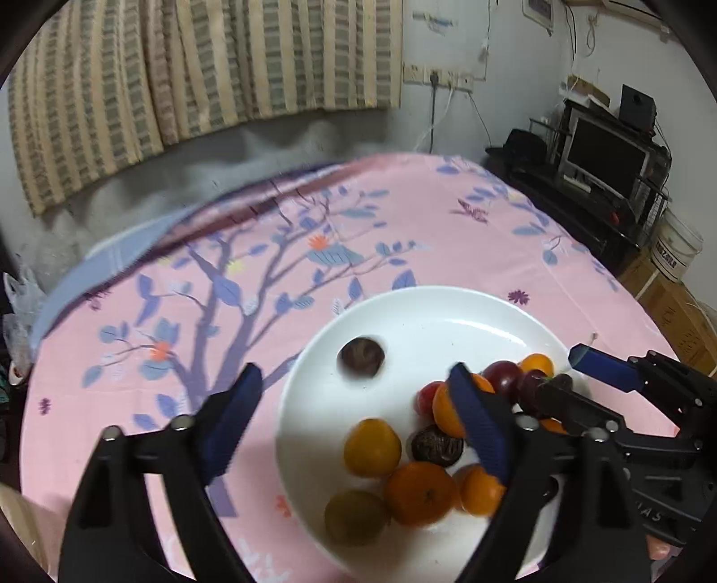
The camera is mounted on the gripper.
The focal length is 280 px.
Estimate the camera's range to the greenish fruit at (x=355, y=516).
A) 7 centimeters B) 18 centimeters C) 11 centimeters D) 29 centimeters
C
The plate at (x=529, y=322) — depth?
A) 157 centimeters B) 43 centimeters C) 82 centimeters D) 23 centimeters
D
How far does the camera sit from point (x=160, y=345)?
A) 24 centimeters B) 16 centimeters
A
Please compute the straight-line distance between point (x=435, y=88) and the greenish fruit at (x=355, y=516).
A) 121 centimeters B) 214 centimeters
A
For this image, determine the depth of point (x=487, y=353).
A) 23 centimeters B) 57 centimeters C) 36 centimeters
A
